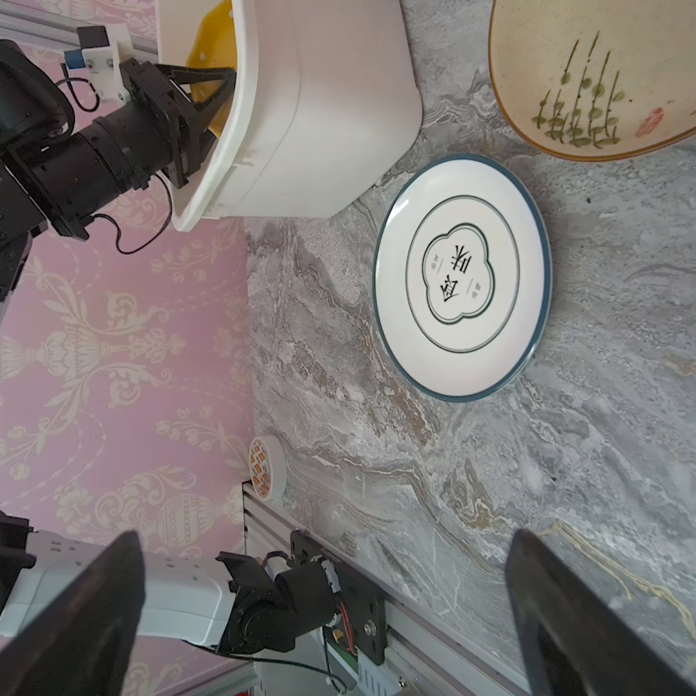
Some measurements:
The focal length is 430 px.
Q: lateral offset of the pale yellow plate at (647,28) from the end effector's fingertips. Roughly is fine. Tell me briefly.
About 7 in to the right.

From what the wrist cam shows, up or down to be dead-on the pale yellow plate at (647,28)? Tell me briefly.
Up from the camera's view.

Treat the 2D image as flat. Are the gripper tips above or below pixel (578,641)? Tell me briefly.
The gripper tips appear above pixel (578,641) in the 2D image.

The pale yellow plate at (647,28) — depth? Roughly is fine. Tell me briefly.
Maybe 9 in.

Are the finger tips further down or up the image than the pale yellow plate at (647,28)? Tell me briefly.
In the image, the finger tips appear further down.

